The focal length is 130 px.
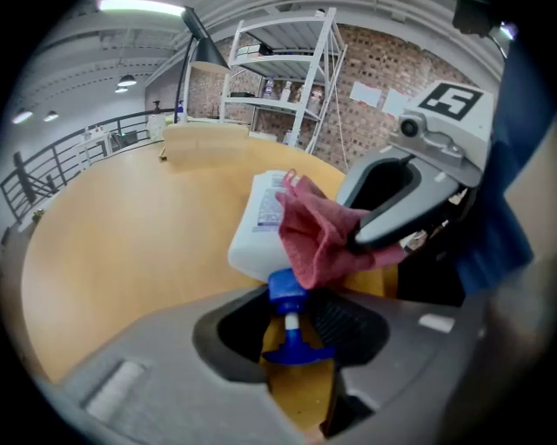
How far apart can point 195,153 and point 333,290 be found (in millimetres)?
400

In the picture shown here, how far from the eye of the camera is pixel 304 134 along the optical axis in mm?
1393

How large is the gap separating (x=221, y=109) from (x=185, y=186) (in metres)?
1.548

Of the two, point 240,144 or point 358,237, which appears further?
point 240,144

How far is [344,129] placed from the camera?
46.25 inches

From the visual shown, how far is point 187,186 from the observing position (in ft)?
0.618

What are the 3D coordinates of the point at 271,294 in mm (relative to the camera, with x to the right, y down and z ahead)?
(-9, 53, 87)

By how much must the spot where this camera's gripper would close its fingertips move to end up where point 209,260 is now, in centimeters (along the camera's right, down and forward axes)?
(-7.9, -1.5, 0.2)

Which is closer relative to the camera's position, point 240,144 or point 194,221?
point 194,221

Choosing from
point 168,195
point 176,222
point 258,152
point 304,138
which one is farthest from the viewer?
point 304,138

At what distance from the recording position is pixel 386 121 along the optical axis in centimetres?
92.1

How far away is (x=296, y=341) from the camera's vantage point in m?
0.069

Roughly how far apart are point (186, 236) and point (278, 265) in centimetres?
10.7

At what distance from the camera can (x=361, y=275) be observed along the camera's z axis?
14.2 centimetres

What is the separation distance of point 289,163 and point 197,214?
328 millimetres

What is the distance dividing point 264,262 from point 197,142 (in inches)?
14.10

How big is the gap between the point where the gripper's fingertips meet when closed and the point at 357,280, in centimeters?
8.4

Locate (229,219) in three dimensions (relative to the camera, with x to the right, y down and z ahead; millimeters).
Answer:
(-69, -1, 158)

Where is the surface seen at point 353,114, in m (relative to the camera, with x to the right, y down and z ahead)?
(0.726, -1.115, 1.046)

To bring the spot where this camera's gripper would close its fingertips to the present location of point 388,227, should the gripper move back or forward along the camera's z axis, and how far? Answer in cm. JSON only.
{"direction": "back", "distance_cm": 3.7}

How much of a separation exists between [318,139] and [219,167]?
147.6 cm

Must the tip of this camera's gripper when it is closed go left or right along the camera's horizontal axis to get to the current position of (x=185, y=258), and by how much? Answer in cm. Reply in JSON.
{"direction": "left", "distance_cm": 10.2}

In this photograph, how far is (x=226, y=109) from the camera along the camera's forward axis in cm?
164.8

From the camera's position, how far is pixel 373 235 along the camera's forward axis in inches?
3.05

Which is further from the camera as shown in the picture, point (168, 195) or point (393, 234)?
point (168, 195)

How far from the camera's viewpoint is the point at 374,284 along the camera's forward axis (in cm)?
13.4

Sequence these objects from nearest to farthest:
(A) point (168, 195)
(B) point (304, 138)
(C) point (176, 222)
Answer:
(C) point (176, 222)
(A) point (168, 195)
(B) point (304, 138)
